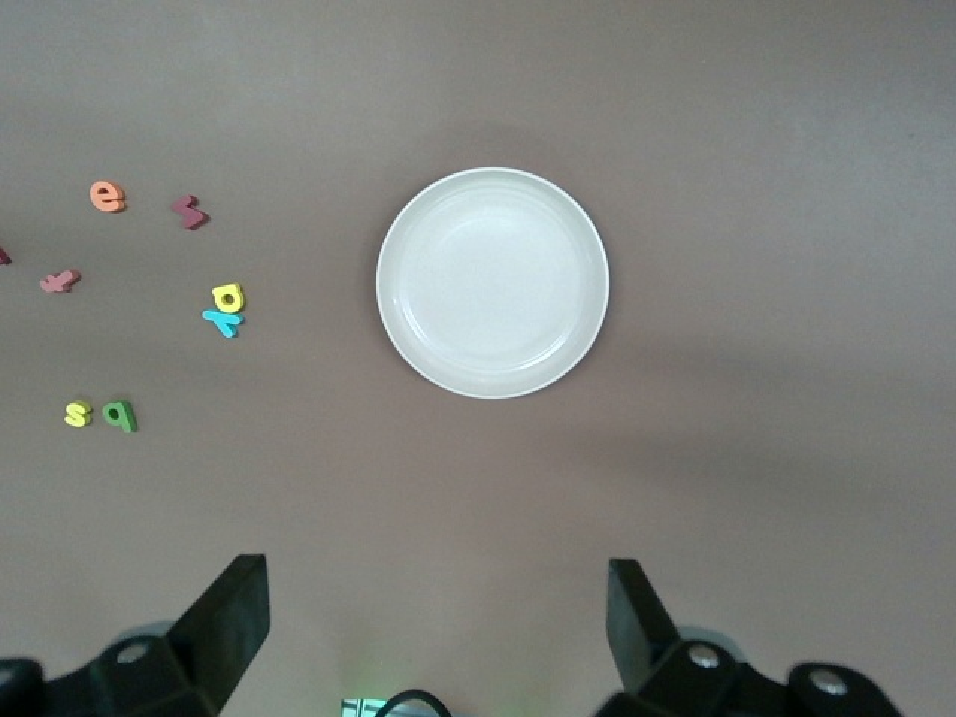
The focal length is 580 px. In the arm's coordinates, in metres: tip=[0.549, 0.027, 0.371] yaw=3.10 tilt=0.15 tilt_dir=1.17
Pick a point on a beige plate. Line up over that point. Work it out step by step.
Beige plate: pixel (490, 281)
Where the gripper would land: (487, 320)
Offset right in the image ≈ 0.002 m
Offset up in the image ≈ 0.036 m
Image right, in the arm's axes = (cos(yaw), sin(yaw)) = (cos(3.10), sin(3.10)) = (-0.999, 0.042)
Image up, in the arm's axes = (-sin(yaw), cos(yaw)) = (-0.042, -0.999)
Move = offset right × image right + offset up × image up = 0.002 × (-0.999, 0.042) + 0.036 × (-0.042, -0.999) = (-0.004, -0.036) m
Goal = tip + move = (0.549, 0.027) + (-0.004, -0.036) = (0.545, -0.009) m
Distance to move = √((-0.004)² + (-0.036)²) = 0.036 m
Lined up before moving (within 0.02 m)? 0.036 ≥ 0.02, so no
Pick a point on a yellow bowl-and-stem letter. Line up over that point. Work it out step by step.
Yellow bowl-and-stem letter: pixel (229, 298)
Where the gripper would land: (487, 320)
Offset right in the image ≈ -0.240 m
Offset up in the image ≈ 0.022 m
Image right, in the arm's axes = (cos(yaw), sin(yaw)) = (cos(3.10), sin(3.10)) = (-0.999, 0.042)
Image up, in the arm's axes = (-sin(yaw), cos(yaw)) = (-0.042, -0.999)
Move = offset right × image right + offset up × image up = -0.240 × (-0.999, 0.042) + 0.022 × (-0.042, -0.999) = (0.239, -0.032) m
Goal = tip + move = (0.549, 0.027) + (0.239, -0.032) = (0.788, -0.005) m
Distance to move = √(0.239² + (-0.032)²) = 0.241 m
Lined up before moving (within 0.02 m)? 0.241 ≥ 0.02, so no
